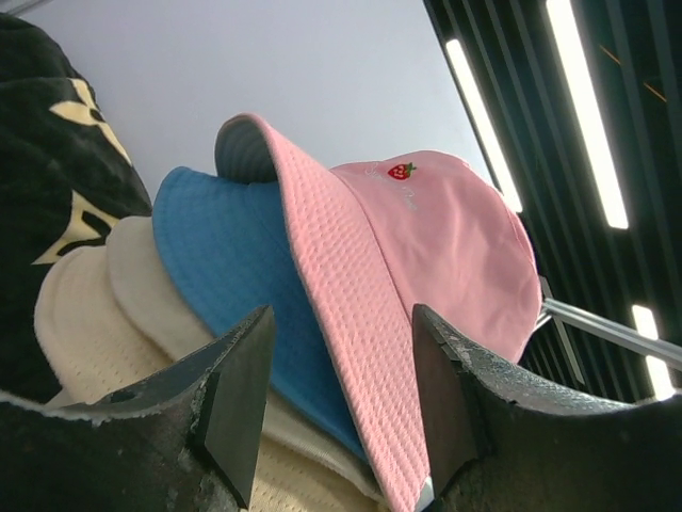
How far away does the spot at pixel <591, 137> sit from the point where this was shot? [centimetres] Just the number. 202.9
Can you measure the spot at pixel <571, 123> to the spot at pixel <305, 218>? [centimetres] Just the number. 240.7
What's the length of the vector from the spot at pixel <330, 325> to the spot at pixel <395, 78>? [centimetres] Just the number. 76.2
Camera distance of the spot at pixel <395, 78>? [centimetres] Just the number. 82.0
What's the depth to the spot at pixel <330, 325>? [centimetres] Just the number. 16.6
